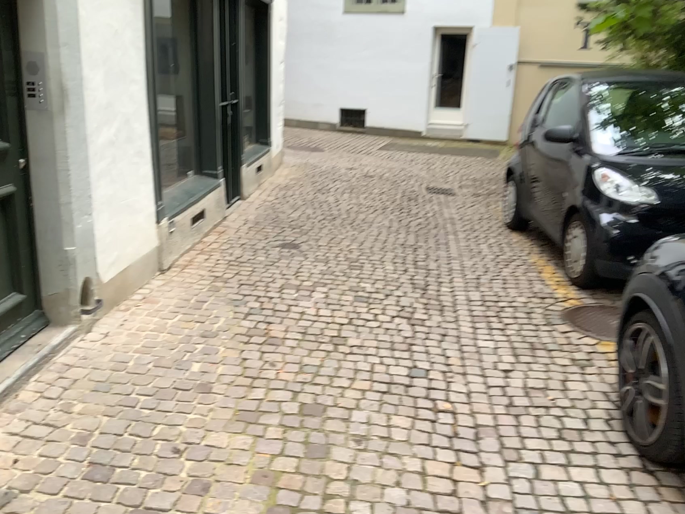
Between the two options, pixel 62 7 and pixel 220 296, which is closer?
pixel 62 7

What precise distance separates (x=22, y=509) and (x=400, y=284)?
9.95ft

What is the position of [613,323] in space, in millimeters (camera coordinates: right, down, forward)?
(1696, 420, 4122)

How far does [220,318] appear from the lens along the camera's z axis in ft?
12.7

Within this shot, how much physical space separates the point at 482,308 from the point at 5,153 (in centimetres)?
294

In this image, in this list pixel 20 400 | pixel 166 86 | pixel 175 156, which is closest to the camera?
pixel 20 400

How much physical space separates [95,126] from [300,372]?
1658mm

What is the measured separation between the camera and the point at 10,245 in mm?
3009

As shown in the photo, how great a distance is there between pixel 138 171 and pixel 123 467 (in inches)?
81.5

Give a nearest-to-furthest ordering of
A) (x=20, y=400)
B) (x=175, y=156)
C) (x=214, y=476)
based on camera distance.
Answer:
(x=214, y=476)
(x=20, y=400)
(x=175, y=156)

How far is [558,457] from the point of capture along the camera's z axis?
266 centimetres

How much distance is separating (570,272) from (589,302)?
499 mm

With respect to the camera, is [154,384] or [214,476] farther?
[154,384]

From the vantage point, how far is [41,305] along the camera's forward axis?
128 inches

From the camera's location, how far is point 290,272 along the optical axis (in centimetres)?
479

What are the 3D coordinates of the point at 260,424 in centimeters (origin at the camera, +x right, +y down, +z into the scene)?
(-35, 72, 277)

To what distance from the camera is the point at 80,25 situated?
10.2 feet

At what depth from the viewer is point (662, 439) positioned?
269 cm

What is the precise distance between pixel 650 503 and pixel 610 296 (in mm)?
2422

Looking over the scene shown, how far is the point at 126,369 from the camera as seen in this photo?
10.3ft

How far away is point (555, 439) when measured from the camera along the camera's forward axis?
2.79 meters

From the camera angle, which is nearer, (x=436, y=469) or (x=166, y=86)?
(x=436, y=469)

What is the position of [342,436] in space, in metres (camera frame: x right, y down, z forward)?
(0.00, 0.75, 2.72)
